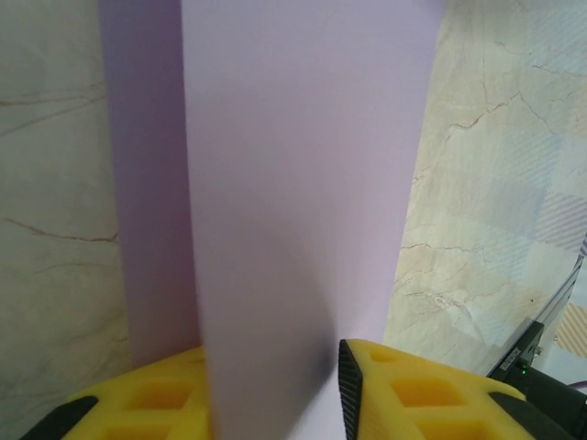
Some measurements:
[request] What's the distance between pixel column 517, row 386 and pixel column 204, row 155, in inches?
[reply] approx 16 in
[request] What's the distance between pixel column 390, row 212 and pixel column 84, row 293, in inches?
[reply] approx 4 in
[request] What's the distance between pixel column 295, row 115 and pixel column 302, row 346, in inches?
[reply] approx 3 in
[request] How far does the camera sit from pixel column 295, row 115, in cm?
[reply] 9 cm from the camera.
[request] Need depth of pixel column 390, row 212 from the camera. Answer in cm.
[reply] I'd say 14 cm.
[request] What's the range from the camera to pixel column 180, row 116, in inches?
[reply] Depth: 3 in.
